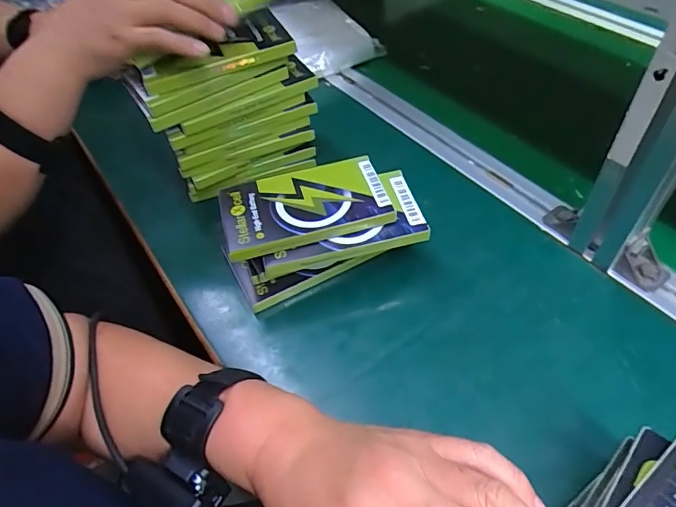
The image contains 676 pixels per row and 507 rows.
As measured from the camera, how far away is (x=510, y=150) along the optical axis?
0.539 meters

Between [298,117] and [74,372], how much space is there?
0.972 feet

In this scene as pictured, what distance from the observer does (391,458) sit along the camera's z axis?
0.223 m

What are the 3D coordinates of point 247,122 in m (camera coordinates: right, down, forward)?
(-0.085, -0.123, 0.448)

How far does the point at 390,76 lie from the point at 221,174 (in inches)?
11.40

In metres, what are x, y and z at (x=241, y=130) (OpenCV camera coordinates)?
(-0.091, -0.116, 0.451)

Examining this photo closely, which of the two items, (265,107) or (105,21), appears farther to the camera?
(265,107)

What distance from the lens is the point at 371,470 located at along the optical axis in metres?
0.217

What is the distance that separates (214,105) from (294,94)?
0.077m

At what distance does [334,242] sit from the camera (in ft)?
1.256

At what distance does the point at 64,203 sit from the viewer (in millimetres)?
658

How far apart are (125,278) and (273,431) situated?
0.478 metres

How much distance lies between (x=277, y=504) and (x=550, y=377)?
214 mm

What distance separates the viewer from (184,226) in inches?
19.34

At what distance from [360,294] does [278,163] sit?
6.63 inches

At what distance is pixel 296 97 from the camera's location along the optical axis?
45.7 cm

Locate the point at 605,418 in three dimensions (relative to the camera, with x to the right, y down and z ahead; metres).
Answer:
(0.180, 0.110, 0.321)

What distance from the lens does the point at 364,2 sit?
95.6 centimetres

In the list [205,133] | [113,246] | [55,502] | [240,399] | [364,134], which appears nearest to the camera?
[55,502]

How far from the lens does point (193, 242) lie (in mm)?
491

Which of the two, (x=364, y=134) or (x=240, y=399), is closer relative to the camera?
(x=240, y=399)

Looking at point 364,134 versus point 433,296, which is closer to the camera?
point 433,296

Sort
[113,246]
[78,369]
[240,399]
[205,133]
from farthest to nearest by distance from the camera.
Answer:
[113,246] → [205,133] → [78,369] → [240,399]
